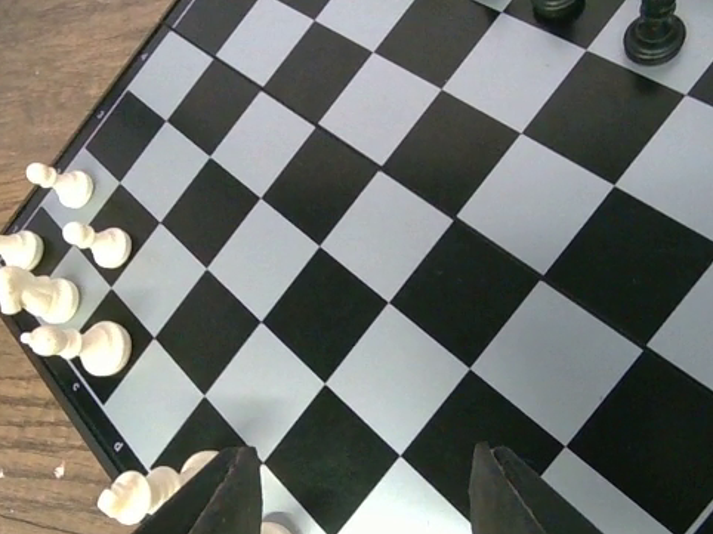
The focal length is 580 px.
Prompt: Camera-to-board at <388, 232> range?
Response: roughly 182 mm

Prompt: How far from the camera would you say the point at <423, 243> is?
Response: roughly 177 mm

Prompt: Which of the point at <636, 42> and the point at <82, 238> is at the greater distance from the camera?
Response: the point at <82, 238>

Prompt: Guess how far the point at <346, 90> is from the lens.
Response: roughly 203 mm

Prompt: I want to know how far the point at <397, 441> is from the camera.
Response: roughly 164 mm

